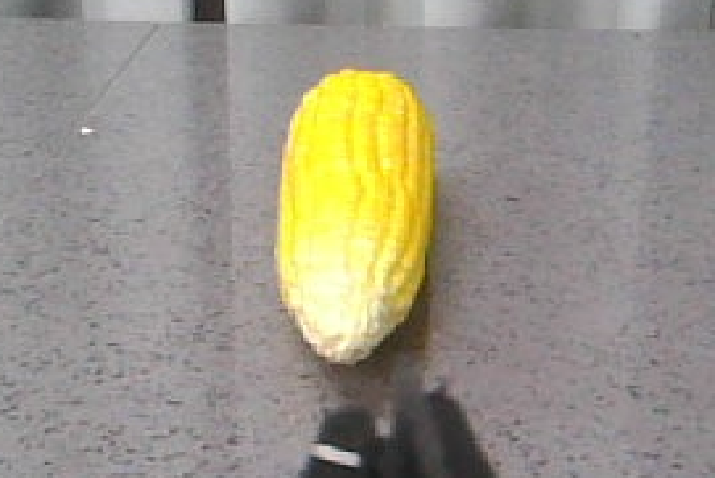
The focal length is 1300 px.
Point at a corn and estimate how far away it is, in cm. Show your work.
Pixel: (357, 215)
Edges: (281, 213), (432, 221)
Span in the image = sqrt((432 - 281)^2 + (221 - 213)^2) = 151 px
Physical span: about 4.5 cm
Depth = focal length * physical span / span in the image = 1300 * 4.5 / 151 = 38.7 cm
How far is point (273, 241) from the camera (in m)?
0.447
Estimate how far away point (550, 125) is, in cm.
57.3
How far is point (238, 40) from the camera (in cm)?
71.5
